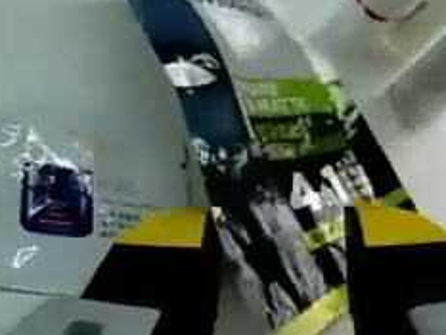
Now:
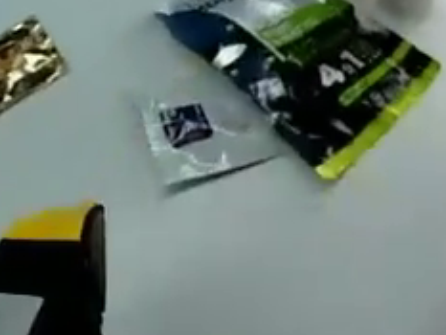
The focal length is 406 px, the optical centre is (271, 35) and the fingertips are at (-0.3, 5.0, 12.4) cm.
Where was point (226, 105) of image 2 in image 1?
[135, 177]
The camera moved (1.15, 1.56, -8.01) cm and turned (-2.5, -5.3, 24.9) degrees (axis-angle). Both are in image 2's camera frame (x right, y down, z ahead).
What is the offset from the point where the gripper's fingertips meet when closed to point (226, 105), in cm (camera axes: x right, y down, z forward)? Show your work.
In image 1: (135, 177)
Lens distortion: too large to triangulate
Depth ≈ 21.0 cm
Right of the camera = (x − centre x) × depth / focal length = (226 − 271) × 21.0 / 406 = -2.3 cm
Down from the camera = (y − centre y) × depth / focal length = (105 − 35) × 21.0 / 406 = 3.6 cm
Offset = (right, down, depth) − fingertips = (-2.3, 3.6, 21.0) − (-0.3, 5.0, 12.4) = (-2.0, -1.4, 8.6) cm
Is that point where the fingertips would close? no
